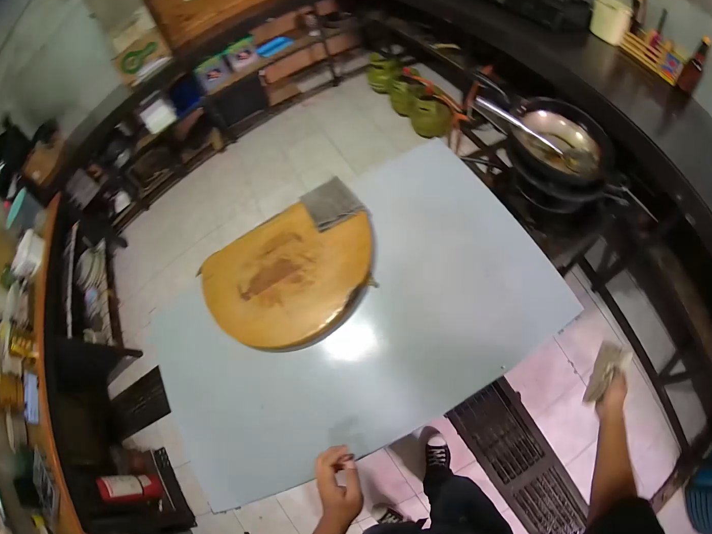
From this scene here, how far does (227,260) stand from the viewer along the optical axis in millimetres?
728

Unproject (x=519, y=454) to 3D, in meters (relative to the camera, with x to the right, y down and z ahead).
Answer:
(0.664, 0.791, 1.007)

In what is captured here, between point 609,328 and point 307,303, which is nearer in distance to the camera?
point 307,303

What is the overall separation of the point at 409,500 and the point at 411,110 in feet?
6.263

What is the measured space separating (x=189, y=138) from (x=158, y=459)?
1981 mm

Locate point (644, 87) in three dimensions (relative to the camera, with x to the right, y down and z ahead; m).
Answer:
(1.014, -0.670, 0.617)

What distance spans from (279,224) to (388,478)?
3.505ft

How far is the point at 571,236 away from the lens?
0.785 meters

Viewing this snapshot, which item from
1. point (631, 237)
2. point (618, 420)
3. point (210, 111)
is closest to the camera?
point (618, 420)

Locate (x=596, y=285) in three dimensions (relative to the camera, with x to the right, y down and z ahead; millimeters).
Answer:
(1092, 82, 1121)

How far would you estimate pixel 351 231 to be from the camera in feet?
2.242

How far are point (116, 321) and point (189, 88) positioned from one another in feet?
5.142

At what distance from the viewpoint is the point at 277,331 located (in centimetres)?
64.3

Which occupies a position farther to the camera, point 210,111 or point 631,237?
point 210,111

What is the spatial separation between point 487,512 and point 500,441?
2.248 ft

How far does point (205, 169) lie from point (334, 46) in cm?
120.7

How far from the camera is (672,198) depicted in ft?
2.017

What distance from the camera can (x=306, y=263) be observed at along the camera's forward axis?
0.675m

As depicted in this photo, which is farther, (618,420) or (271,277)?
(271,277)

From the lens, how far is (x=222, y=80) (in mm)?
1620

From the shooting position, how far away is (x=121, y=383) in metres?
1.377

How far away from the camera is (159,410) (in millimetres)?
1299

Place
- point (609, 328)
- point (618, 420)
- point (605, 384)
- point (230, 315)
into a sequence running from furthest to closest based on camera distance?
point (609, 328), point (230, 315), point (605, 384), point (618, 420)
